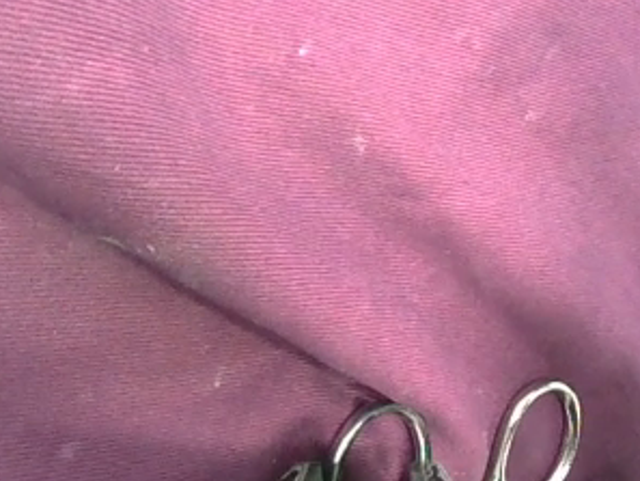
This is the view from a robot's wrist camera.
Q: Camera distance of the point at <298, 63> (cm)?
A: About 13.2 centimetres.
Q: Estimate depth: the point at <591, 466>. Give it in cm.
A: Roughly 18.2 centimetres from the viewpoint.
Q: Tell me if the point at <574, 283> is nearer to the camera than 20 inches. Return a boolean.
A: true
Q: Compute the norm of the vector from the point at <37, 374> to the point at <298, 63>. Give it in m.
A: 0.059 metres
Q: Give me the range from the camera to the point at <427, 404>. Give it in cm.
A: That's 15.5 centimetres.
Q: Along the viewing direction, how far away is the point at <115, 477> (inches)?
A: About 5.0 inches from the camera.
